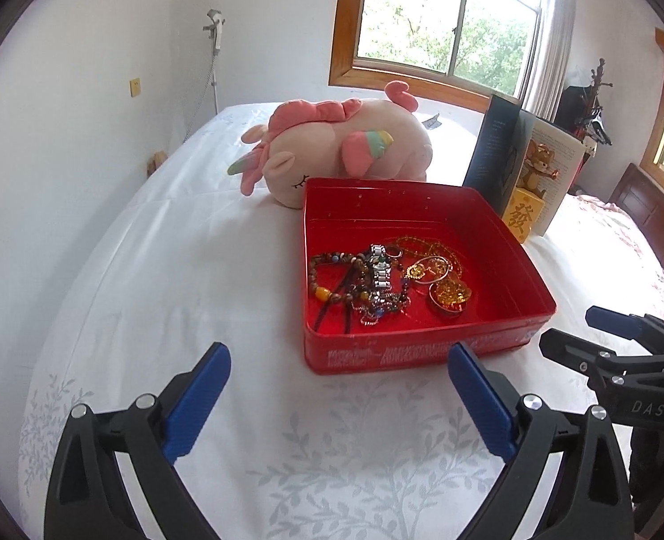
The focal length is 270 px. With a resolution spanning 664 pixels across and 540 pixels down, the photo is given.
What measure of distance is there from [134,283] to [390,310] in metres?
0.317

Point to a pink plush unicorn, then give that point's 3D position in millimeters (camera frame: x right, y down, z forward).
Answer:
[338, 144], at (8, -167, 337)

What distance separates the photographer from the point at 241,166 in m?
0.336

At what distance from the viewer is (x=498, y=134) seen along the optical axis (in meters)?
0.313

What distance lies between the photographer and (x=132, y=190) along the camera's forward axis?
1063 mm

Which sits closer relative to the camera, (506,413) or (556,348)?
(506,413)

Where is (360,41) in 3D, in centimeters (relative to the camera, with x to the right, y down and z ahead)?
(17.0, -147.8, 130.5)

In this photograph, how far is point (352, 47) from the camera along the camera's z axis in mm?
1276

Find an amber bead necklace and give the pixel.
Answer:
(432, 246)

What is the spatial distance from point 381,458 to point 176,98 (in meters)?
1.889

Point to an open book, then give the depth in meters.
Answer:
[516,157], 0.303 meters

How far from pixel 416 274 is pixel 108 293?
401mm

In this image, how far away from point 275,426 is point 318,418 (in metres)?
0.037

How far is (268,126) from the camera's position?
1.145ft

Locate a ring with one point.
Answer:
(394, 253)

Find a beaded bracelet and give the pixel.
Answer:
(327,275)

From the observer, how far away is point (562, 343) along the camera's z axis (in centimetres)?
11.1

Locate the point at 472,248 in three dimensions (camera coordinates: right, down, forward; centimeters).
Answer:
(20.5, -3.2, 36.4)

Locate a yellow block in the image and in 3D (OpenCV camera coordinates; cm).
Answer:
(527,202), at (31.9, -11.2, 35.4)

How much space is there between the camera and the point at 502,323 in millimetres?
197

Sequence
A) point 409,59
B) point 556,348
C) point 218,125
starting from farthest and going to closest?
point 409,59, point 218,125, point 556,348

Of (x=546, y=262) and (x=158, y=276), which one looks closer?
(x=158, y=276)

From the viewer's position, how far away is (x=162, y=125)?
3.900ft
